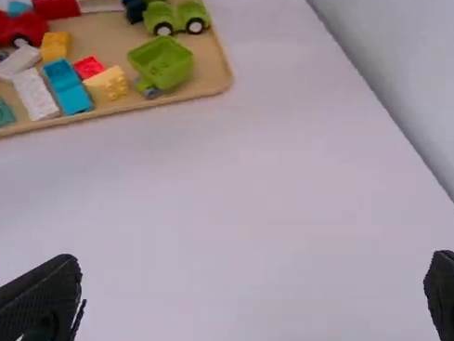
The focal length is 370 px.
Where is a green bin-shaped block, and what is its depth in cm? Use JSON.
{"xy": [162, 61], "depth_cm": 48.3}
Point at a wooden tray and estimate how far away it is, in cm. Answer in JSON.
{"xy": [105, 35], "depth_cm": 55.5}
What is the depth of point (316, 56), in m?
0.543
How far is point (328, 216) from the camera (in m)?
0.380
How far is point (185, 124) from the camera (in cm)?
45.2
